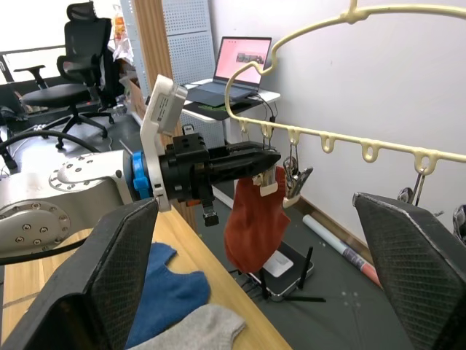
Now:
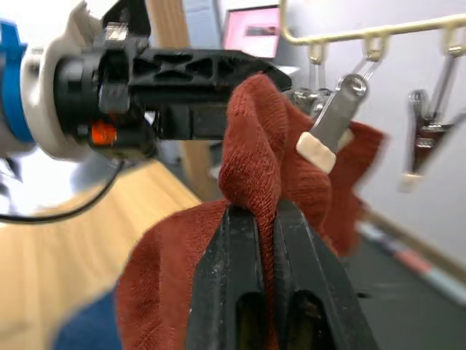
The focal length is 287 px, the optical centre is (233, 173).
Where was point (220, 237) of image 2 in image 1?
on the gripper
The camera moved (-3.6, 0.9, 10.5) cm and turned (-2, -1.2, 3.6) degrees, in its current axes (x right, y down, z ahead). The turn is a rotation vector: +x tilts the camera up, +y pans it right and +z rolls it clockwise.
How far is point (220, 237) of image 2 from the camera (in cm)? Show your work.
Same point in image 1: it moves with the camera, so can't triangulate
Estimated depth: about 7.1 cm
